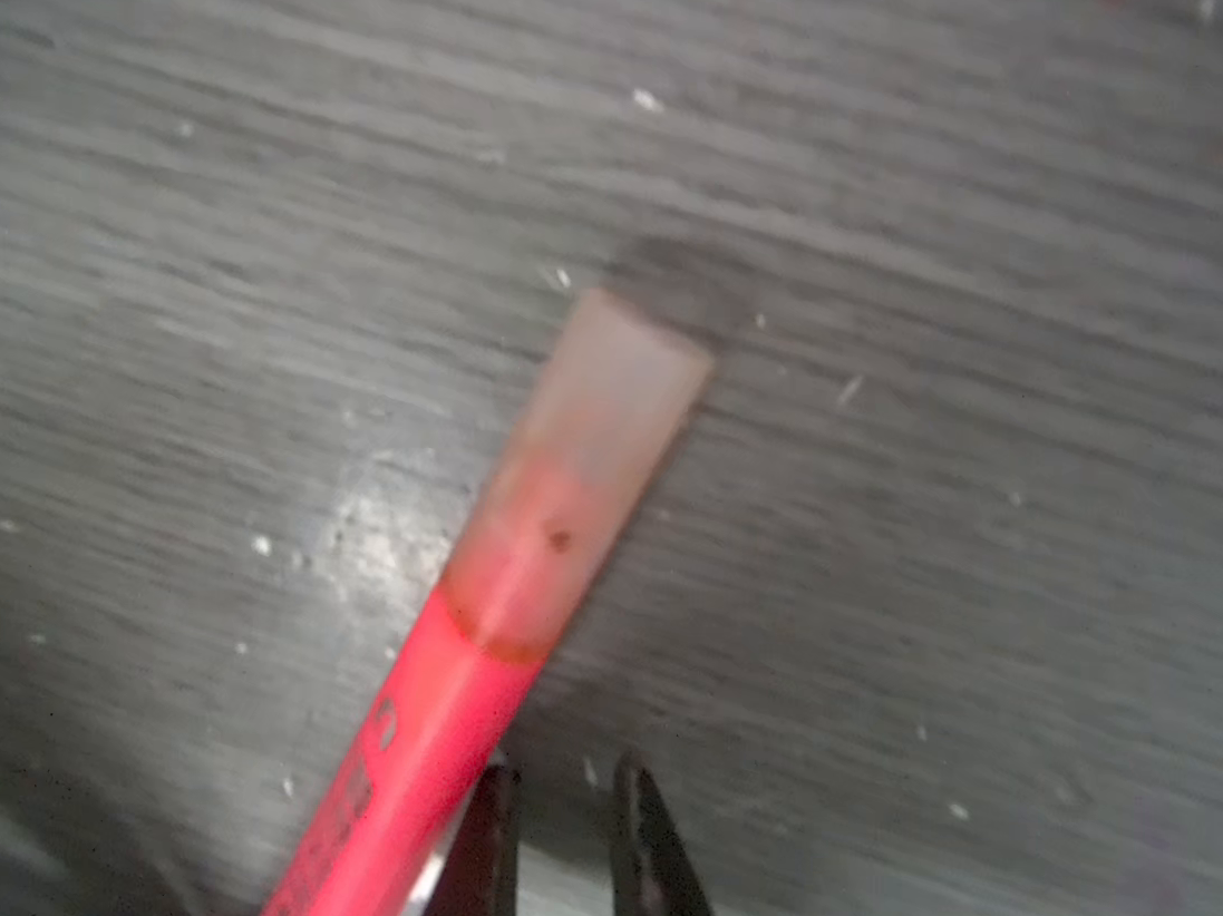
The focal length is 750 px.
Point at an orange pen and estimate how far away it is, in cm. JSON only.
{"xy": [628, 374], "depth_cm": 8.2}
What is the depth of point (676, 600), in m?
0.090
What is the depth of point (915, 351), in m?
0.081
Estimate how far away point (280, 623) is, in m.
0.098
